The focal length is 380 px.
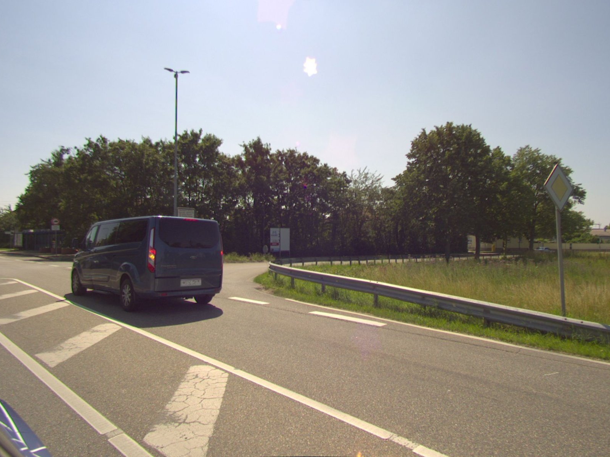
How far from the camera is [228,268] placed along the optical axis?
23.9ft

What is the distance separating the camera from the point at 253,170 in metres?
38.5

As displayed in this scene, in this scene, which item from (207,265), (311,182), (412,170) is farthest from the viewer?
(311,182)

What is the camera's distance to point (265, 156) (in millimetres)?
40626

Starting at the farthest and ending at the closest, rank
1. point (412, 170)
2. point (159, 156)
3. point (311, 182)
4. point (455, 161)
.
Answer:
point (311, 182), point (412, 170), point (455, 161), point (159, 156)

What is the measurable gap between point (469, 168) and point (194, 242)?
36399mm

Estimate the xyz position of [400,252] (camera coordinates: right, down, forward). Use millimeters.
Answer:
(15429, 3732, 60914)

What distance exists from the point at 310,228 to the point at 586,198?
3817cm

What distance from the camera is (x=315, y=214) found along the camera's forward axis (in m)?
47.7

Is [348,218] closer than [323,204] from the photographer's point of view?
No

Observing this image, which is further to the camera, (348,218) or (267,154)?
(348,218)

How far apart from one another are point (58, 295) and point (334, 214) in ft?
132

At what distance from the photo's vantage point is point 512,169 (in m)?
42.9

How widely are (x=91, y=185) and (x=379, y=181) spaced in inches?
1426

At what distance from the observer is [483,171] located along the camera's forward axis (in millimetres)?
36608

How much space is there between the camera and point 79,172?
3380 cm

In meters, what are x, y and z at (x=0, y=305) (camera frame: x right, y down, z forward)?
(-6.77, 1.66, 8.52)

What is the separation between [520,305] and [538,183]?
47.9m

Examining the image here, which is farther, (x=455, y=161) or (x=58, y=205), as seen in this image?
(x=58, y=205)

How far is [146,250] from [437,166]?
114 ft

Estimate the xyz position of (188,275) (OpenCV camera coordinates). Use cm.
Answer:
(-206, 81, 672)

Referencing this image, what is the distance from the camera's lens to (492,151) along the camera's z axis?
144 feet

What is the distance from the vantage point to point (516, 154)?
54.1 metres
